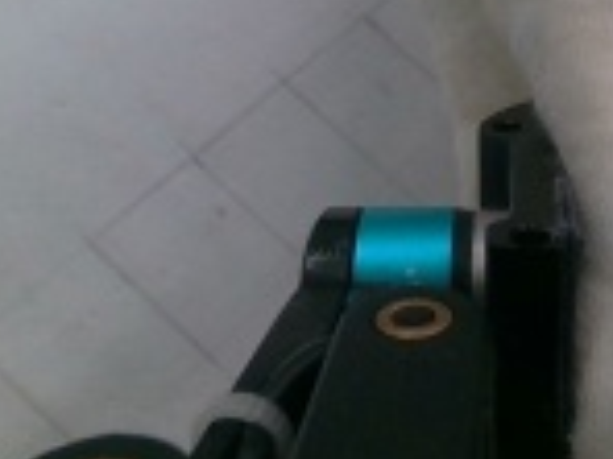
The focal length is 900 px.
what is distance of point x=234, y=370 to the camera
Answer in inches. -> 5.3 in
whats closer to the camera point x=362, y=279 or point x=155, y=237 -> point x=362, y=279
Going by depth from the camera, is point x=180, y=64 the nearer one relative to point x=416, y=229? (yes/no) -> no
